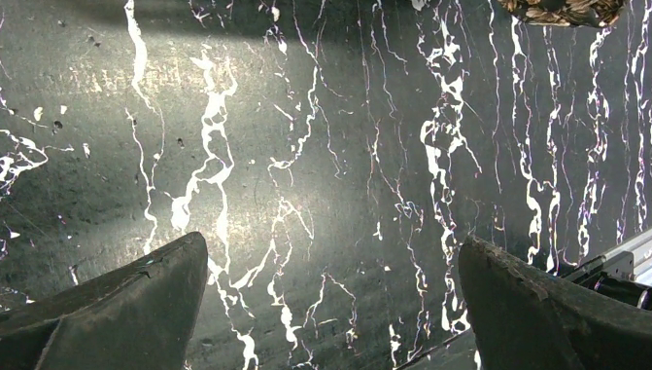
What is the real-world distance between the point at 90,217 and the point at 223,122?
96 mm

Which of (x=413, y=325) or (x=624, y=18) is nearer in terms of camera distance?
(x=413, y=325)

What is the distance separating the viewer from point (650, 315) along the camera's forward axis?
74 millimetres

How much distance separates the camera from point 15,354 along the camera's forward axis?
0.06 metres

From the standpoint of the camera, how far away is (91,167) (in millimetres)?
240

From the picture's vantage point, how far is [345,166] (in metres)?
0.33

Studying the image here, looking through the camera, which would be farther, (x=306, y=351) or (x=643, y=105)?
(x=643, y=105)

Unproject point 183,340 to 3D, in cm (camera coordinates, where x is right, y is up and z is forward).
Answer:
(-4.3, -4.7, 12.8)

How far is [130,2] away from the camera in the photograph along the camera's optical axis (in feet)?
0.79

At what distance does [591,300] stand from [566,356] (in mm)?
14

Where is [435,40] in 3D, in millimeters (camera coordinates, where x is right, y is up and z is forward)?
(96, 125, 364)

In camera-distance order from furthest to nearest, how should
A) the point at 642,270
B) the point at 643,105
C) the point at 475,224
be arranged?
the point at 642,270, the point at 643,105, the point at 475,224

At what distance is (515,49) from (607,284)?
332 millimetres

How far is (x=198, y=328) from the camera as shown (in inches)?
11.01

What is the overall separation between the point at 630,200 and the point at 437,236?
38.6 centimetres

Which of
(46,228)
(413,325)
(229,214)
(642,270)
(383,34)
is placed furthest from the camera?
(642,270)

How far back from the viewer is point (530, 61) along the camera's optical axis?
0.43 meters

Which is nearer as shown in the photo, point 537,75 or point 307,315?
point 307,315

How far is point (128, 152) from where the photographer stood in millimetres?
249

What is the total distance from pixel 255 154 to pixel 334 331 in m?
0.16

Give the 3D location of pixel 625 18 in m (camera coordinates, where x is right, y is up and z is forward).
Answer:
(0.386, 0.215, 0.527)

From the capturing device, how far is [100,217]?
244mm

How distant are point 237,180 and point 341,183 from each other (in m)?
0.08
